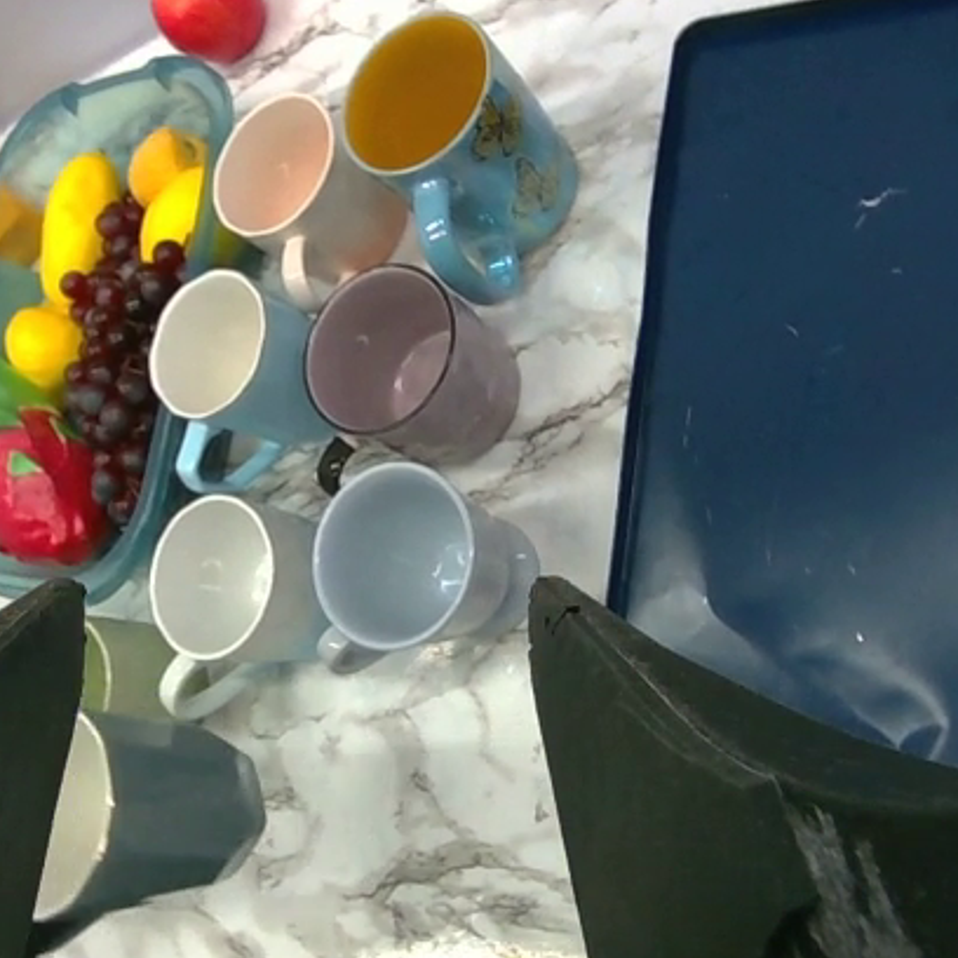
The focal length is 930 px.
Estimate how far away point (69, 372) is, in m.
0.594
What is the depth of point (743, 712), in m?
0.088
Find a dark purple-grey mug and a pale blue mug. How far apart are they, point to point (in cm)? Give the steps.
Dark purple-grey mug: at (407, 372), depth: about 54.4 cm
Pale blue mug: at (228, 341), depth: about 52.0 cm
Offset in the image plane: about 10.3 cm
Depth offset = 54.4 - 52.0 = 2.4 cm
Straight-line distance = sqrt(offset in the image plane^2 + depth offset^2) = sqrt(10.3^2 + 2.4^2) = 10.6 cm
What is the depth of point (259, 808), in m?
0.440
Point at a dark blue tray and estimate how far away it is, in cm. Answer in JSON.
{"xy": [855, 501], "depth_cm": 40.2}
